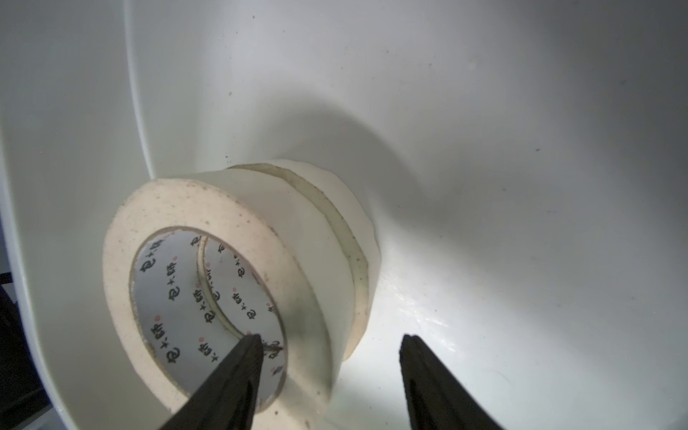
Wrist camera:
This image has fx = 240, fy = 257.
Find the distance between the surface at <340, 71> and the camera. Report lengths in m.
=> about 0.13 metres
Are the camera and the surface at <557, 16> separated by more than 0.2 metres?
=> no
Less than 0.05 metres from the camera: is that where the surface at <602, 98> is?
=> no
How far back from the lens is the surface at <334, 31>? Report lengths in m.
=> about 0.12 metres
